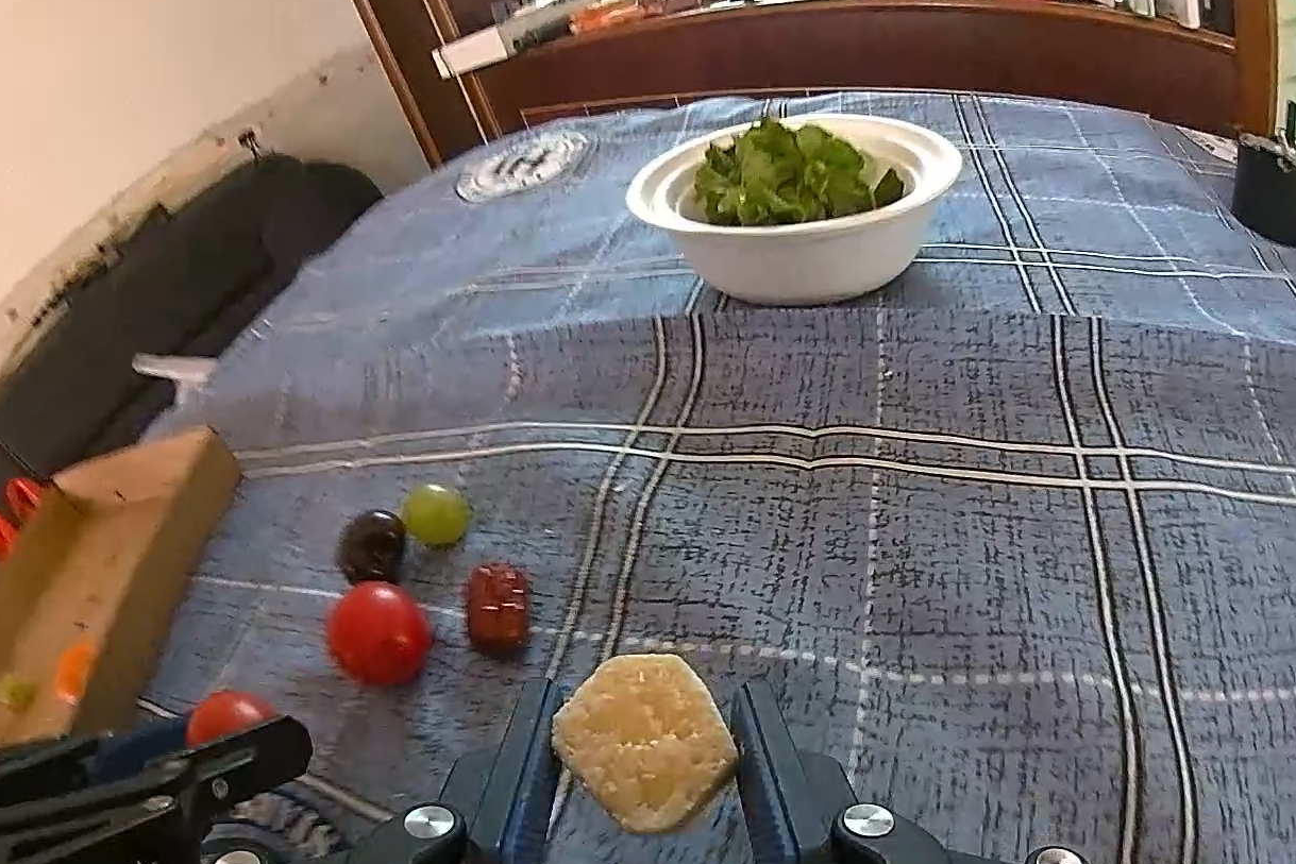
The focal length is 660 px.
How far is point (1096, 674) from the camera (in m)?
0.133
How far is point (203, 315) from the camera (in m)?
0.982
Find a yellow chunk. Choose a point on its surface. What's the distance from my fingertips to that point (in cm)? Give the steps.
Where the fingertips would meet: pixel (648, 709), depth ≈ 12.9 cm
Yellow chunk: pixel (644, 756), depth ≈ 10.3 cm
Forward = object depth - fingertip depth = 10.3 - 12.9 = -2.6 cm
Right of the fingertips ≈ -0.1 cm
Down from the fingertips ≈ 0.1 cm
Straight-line distance = √(forward² + right² + down²) = √((-2.6)² + (-0.1)² + 0.1²) = 2.6 cm
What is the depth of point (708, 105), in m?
0.493
